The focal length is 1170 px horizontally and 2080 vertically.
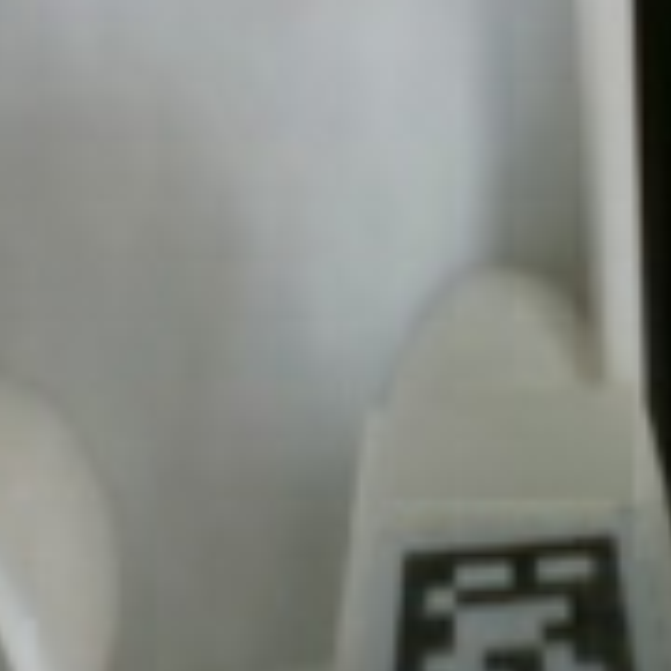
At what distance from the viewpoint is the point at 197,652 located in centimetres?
16.7

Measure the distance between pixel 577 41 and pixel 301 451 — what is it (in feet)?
0.157

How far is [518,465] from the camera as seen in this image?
11.5cm

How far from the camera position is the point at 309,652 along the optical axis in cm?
16.5

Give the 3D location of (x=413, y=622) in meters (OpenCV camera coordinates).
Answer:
(0.007, 0.014, 0.100)

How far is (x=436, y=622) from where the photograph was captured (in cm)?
9.9

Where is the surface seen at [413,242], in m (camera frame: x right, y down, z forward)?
(0.010, -0.007, 0.155)

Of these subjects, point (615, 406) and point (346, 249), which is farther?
point (346, 249)

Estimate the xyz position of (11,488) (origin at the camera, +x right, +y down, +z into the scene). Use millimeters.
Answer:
(-38, 11, 148)

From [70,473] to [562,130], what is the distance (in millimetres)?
68

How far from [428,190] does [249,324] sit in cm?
2.6

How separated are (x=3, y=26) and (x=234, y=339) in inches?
1.36

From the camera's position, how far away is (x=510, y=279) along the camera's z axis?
0.492ft

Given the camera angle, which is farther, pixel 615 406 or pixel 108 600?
pixel 108 600

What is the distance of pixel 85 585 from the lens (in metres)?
0.153

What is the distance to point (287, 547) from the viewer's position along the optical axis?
16.4 cm

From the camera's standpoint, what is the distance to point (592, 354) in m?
0.133

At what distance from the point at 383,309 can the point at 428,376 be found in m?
0.019

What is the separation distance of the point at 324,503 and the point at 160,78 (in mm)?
37

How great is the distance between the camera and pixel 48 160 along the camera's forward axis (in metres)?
0.158
